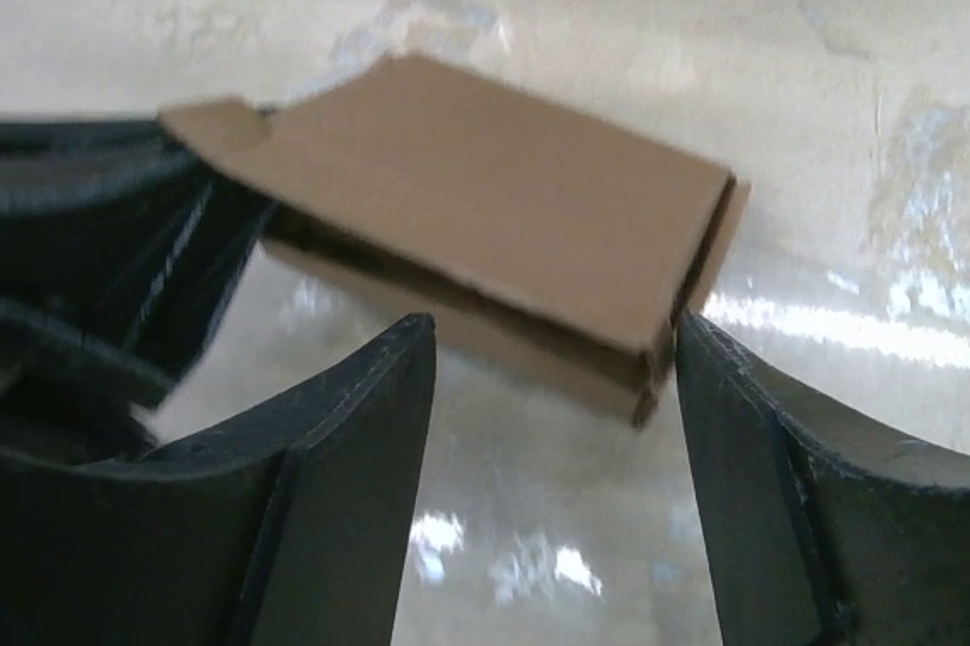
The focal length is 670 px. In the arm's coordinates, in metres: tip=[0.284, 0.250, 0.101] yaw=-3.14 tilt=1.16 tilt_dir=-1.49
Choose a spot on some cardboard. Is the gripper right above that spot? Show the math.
Cardboard: pixel (554, 236)
Where the gripper would land: (552, 327)
Gap right in the image ≈ -0.001 m
Gap up in the image ≈ 0.024 m
Image right, in the arm's axes = (cos(yaw), sin(yaw)) = (cos(-3.14), sin(-3.14)) = (-1.000, -0.002)
Image up, in the arm's axes = (-sin(yaw), cos(yaw)) = (0.002, -1.000)
Move = gap right · image right + gap up · image up = -0.001 · (-1.000, -0.002) + 0.024 · (0.002, -1.000) = (0.001, -0.024) m
New position = tip + move = (0.284, 0.250) + (0.001, -0.024) = (0.285, 0.226) m
Length of the move = √(0.001² + (-0.024)²) = 0.024 m
Lined up (within 0.02 m)? 0.024 ≥ 0.02, so no
